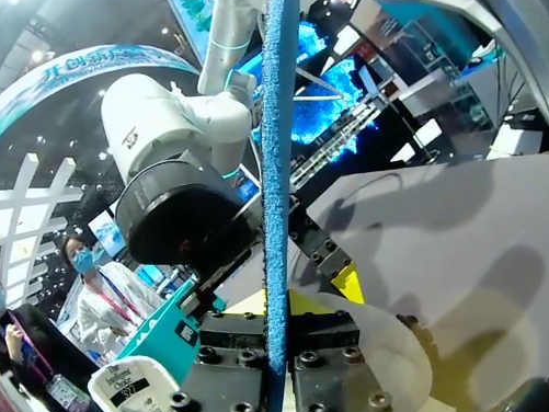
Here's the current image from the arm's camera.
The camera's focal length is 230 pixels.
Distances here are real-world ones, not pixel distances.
I'm wondering how far point [171, 104] is from point [404, 179]. Round it.
=> 0.43 m
Which is closer: point [335, 174], point [124, 151]?
=> point [124, 151]
Is point [469, 298] nearer to the point the photo was taken from than point [151, 61]? Answer yes or no.
=> yes
What distance separates point [404, 179] from the camera? Round it.
=> 0.42 m
How far away does point [169, 46] sit from the point where this was shot? Round it.
=> 3.78 m
How far from the camera would you say point [171, 104] is? Round it.
=> 0.21 m
Estimate the true distance between point [151, 61] and point [469, 298]. Round it.
=> 4.96 m
Now find how far point [169, 46] is from point [124, 151]. Round it.
=> 5.42 m
